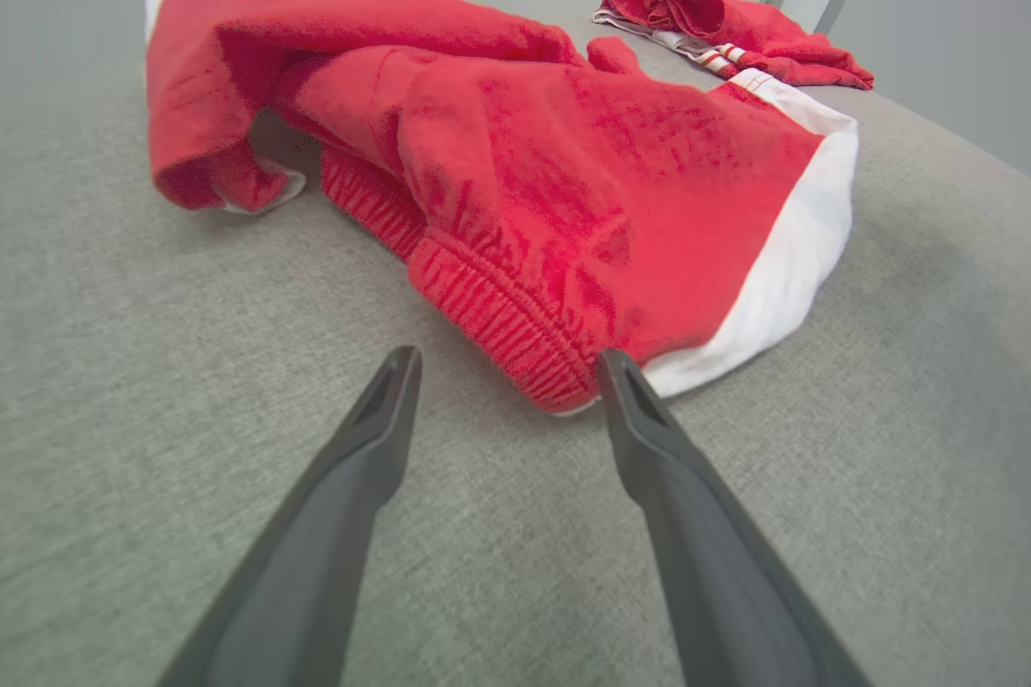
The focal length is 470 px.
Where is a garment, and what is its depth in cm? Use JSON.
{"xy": [607, 208], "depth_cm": 13.0}
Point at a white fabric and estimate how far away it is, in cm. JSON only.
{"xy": [807, 239], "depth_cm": 18.8}
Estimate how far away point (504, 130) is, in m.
0.12
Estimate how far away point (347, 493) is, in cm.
6.9
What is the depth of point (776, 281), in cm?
17.0
